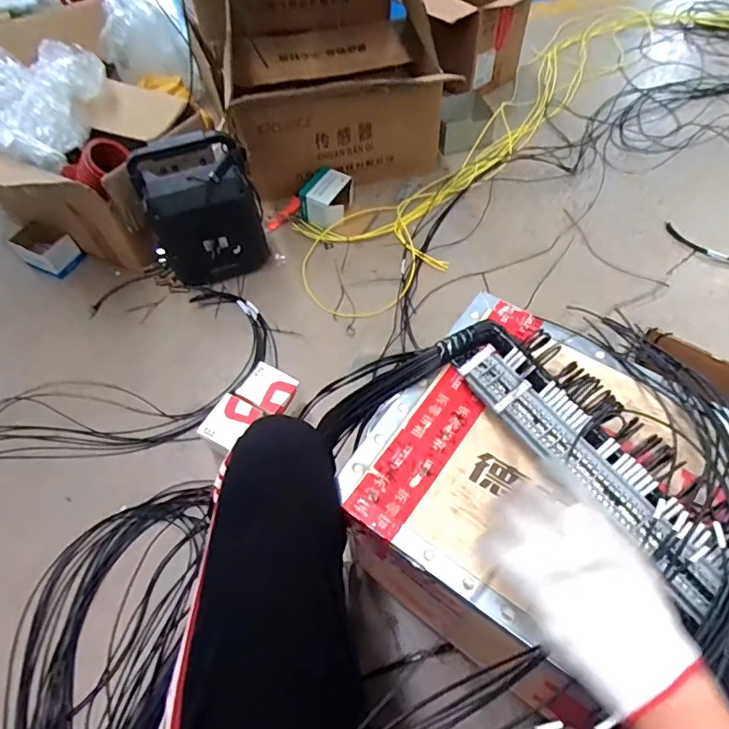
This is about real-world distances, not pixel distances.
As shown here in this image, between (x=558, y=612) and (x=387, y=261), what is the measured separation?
40.71 inches

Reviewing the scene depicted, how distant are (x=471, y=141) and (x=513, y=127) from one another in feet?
0.498

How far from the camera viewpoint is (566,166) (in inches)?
57.19

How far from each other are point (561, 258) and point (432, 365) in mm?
838

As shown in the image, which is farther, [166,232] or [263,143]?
[263,143]

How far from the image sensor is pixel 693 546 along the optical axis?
16.21 inches

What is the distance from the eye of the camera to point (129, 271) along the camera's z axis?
1248 millimetres

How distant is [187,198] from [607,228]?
3.414ft

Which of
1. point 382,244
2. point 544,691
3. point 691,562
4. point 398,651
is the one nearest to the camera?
point 691,562

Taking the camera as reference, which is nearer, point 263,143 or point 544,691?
point 544,691

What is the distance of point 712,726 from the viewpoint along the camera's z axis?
0.867 ft

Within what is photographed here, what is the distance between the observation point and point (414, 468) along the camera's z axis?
0.515 metres

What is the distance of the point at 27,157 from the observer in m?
1.024

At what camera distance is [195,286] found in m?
1.231

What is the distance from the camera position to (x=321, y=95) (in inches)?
46.13

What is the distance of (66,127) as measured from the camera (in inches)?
45.52

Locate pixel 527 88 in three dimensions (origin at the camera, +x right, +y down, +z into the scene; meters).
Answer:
(0.565, -0.960, 1.708)

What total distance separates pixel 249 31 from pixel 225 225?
1.812 feet

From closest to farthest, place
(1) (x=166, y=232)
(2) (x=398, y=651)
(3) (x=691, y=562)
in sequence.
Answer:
(3) (x=691, y=562) → (2) (x=398, y=651) → (1) (x=166, y=232)

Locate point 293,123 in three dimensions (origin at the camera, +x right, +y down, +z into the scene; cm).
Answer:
(-17.8, -60.7, 123.5)

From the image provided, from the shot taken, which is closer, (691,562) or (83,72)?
(691,562)

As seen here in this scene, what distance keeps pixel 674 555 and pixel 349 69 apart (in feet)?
4.973

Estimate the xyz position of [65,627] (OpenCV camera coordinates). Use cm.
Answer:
(-48.5, 42.6, 79.7)
